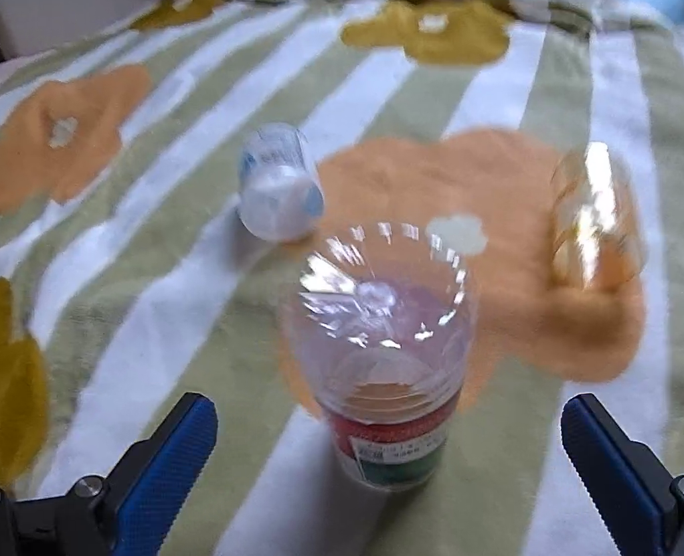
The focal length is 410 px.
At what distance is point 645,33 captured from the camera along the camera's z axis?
40.8 centimetres

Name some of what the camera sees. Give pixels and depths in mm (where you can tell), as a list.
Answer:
- white cup [278,191]: 275 mm
- blanket [172,292]: 285 mm
- clear cup [385,332]

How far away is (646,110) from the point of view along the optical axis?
33.1cm

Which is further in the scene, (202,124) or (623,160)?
(202,124)

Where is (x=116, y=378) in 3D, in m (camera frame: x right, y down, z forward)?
(-0.156, 0.067, 0.246)

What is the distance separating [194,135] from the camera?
423 mm

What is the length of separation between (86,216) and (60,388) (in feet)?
0.613

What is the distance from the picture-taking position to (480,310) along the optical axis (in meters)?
0.241

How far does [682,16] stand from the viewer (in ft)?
2.011

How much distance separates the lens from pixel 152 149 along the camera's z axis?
16.68 inches

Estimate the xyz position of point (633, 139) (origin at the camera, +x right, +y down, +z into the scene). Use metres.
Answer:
(0.283, -0.140, 0.315)

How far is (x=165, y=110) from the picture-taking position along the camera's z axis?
18.57 inches

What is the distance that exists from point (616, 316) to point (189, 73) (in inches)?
22.96

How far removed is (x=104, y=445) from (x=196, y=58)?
53.5 cm

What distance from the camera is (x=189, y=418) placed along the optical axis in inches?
3.93

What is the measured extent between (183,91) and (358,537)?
1.777 feet

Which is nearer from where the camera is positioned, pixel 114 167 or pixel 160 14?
pixel 114 167

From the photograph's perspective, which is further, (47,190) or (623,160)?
(47,190)
